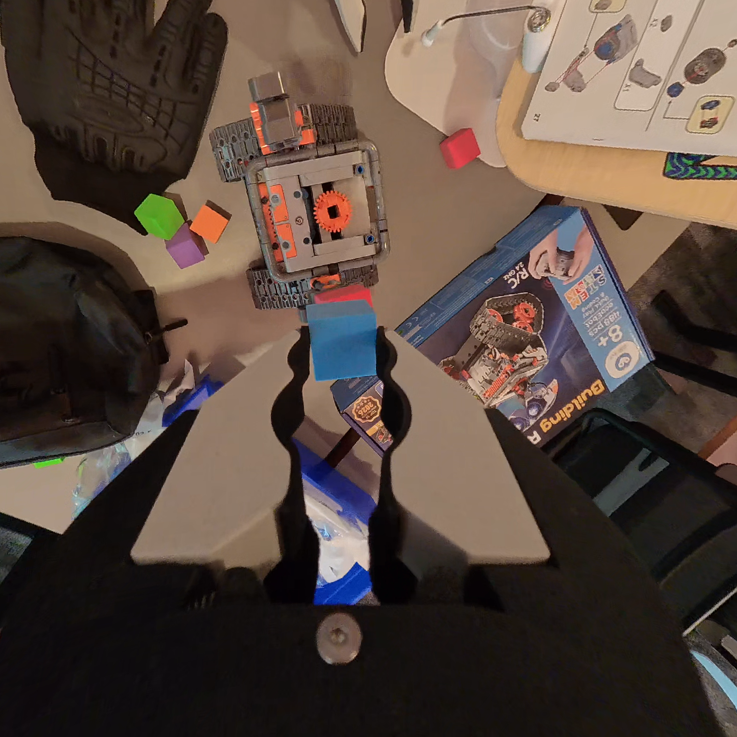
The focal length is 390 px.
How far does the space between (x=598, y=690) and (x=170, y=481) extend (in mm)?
71

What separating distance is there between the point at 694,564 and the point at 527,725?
1.21 metres

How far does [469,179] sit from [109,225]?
358 mm

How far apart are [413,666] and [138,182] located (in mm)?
404

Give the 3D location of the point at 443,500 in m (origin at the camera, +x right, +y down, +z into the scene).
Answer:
(0.013, 0.024, 0.073)

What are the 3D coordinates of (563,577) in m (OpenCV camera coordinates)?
(0.030, 0.032, 0.062)

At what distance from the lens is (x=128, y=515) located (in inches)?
2.58

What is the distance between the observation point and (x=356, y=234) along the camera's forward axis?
30.4cm

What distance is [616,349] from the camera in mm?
476

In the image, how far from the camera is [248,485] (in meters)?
0.07

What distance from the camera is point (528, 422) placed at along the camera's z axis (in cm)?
48.0

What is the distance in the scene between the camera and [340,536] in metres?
0.40

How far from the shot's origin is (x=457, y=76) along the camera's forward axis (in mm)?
378

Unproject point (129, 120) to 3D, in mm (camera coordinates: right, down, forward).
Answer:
(-195, -200, 304)

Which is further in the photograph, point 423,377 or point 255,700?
point 423,377

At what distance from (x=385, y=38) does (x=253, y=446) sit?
418 mm

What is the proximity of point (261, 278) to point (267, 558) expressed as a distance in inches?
12.61

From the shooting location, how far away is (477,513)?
7.1 centimetres

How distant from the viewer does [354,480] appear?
519mm
